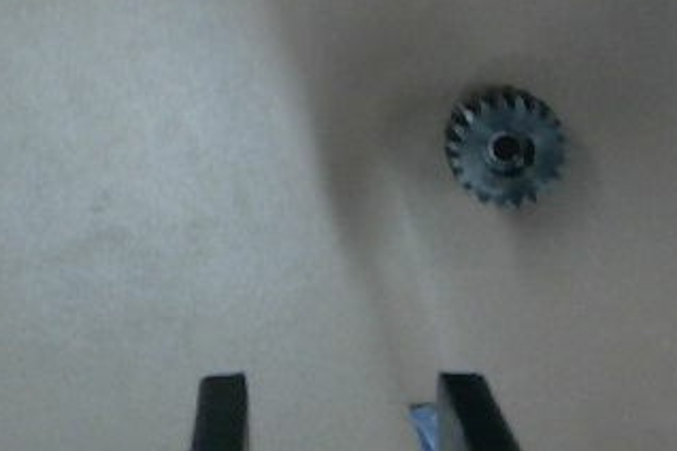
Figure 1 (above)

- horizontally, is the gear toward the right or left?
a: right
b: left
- a
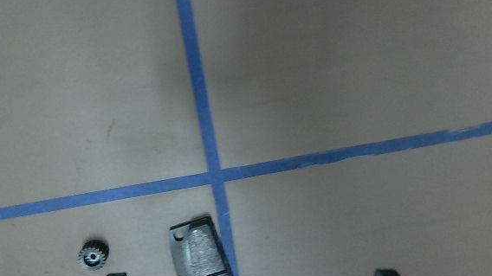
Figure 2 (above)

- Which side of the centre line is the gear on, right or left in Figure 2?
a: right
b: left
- b
